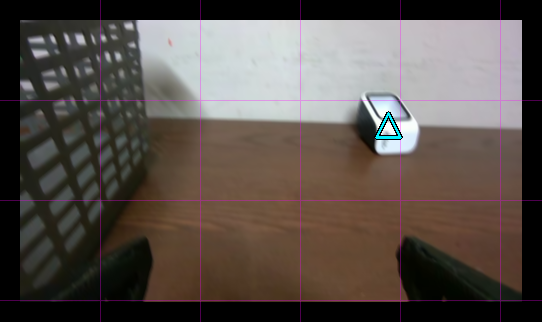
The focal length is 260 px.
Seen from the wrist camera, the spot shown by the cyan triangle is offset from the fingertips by 209 mm to the right.
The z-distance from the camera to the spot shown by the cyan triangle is 462 mm.
